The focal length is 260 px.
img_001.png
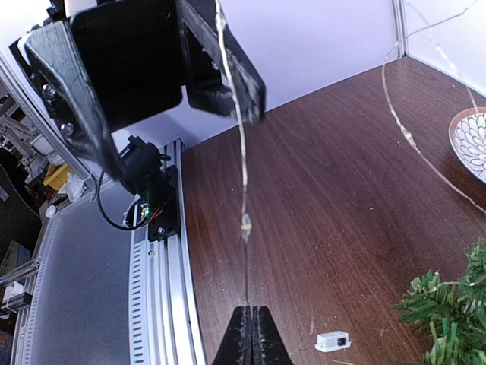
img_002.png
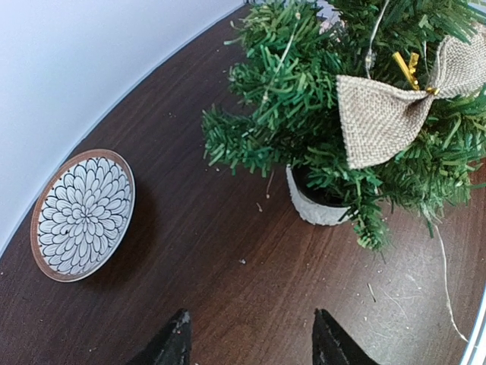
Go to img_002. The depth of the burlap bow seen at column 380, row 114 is ten centimetres.
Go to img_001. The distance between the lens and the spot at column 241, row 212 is forty-three centimetres.
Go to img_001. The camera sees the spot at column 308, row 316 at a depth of twenty-eight centimetres.
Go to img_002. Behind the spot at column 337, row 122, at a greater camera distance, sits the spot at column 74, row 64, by twenty-two centimetres.
